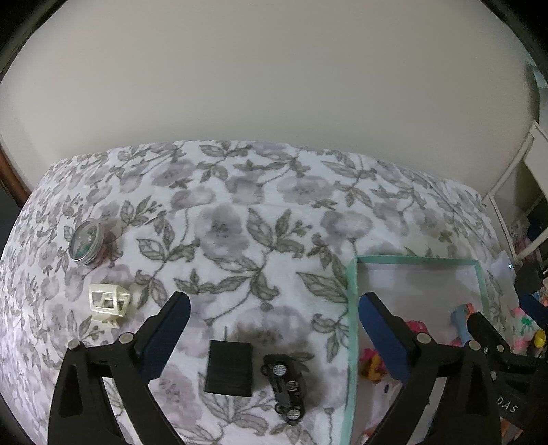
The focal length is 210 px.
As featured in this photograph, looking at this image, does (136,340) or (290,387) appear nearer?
(136,340)

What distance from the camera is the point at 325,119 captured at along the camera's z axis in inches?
12.01

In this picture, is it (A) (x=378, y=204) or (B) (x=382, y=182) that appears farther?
(B) (x=382, y=182)

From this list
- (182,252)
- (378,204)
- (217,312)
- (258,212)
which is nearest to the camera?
(217,312)

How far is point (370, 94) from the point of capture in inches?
9.94

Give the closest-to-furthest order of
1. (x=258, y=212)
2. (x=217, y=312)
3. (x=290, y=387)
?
(x=290, y=387), (x=217, y=312), (x=258, y=212)

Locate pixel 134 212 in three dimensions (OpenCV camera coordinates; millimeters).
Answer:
(-206, -34, 262)

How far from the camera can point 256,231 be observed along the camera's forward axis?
24.8cm

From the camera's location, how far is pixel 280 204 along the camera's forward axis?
271 millimetres

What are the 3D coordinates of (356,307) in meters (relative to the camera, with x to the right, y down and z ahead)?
(0.077, 0.067, 0.176)

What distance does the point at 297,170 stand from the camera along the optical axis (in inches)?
12.05

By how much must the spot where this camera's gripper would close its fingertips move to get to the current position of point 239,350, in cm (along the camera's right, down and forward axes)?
(-2.9, 6.4, 2.9)

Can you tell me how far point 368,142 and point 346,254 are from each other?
22.5 cm

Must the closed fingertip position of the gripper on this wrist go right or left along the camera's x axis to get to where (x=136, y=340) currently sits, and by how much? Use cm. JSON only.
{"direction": "left", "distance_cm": 5.4}

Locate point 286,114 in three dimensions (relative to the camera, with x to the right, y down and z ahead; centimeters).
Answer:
(2.3, -19.9, 30.6)

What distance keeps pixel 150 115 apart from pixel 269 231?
0.336 metres

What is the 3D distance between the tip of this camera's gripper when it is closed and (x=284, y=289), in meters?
0.087

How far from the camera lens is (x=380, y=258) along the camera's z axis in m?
0.205

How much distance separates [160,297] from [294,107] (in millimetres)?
332

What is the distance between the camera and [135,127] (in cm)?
33.1

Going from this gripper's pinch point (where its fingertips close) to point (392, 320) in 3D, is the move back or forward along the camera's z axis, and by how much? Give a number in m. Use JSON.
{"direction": "back", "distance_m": 0.052}

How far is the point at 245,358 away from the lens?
0.155 metres

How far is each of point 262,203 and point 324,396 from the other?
0.239m

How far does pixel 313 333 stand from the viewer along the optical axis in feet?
0.624

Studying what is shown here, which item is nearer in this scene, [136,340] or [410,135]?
[136,340]

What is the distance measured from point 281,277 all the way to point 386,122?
0.308m

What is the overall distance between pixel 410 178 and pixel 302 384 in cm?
36.3
